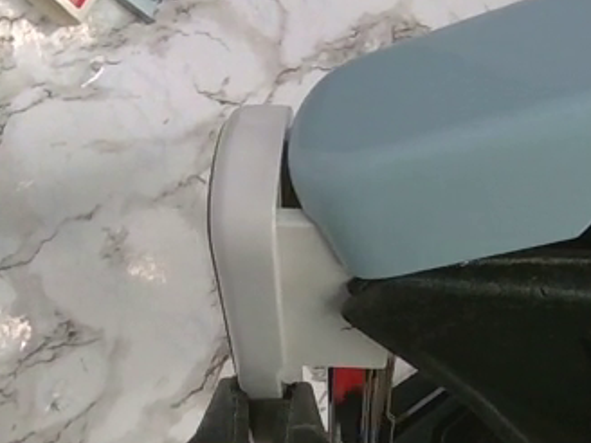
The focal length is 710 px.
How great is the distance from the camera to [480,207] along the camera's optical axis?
9.5 cm

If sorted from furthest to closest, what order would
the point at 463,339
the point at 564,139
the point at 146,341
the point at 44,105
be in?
the point at 146,341 > the point at 44,105 > the point at 463,339 > the point at 564,139

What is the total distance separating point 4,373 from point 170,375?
0.078 metres

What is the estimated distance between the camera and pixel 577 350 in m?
0.105

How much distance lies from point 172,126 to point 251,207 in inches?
8.94

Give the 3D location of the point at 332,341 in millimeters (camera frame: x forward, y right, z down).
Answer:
(120, 6, 21)

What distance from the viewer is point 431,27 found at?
17.75 inches

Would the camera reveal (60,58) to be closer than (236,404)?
No

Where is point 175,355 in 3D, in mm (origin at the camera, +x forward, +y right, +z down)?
(324, -56, 63)

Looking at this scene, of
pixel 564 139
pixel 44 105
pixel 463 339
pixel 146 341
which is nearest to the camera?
pixel 564 139

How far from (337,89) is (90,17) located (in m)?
0.218

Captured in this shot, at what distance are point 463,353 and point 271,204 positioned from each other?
39mm

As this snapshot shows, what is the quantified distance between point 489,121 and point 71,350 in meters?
0.240

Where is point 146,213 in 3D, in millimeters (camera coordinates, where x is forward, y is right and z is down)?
(312, -65, -3)

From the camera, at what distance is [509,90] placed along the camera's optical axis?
0.091 m

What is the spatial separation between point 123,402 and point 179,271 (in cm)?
6.4

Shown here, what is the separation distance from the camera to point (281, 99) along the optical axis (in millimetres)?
367

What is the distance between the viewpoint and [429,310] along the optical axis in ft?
0.347

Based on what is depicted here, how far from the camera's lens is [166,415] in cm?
32.2

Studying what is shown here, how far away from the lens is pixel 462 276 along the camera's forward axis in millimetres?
103

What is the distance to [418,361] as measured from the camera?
0.114 m

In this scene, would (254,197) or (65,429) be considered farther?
(65,429)

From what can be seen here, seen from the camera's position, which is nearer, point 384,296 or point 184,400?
point 384,296
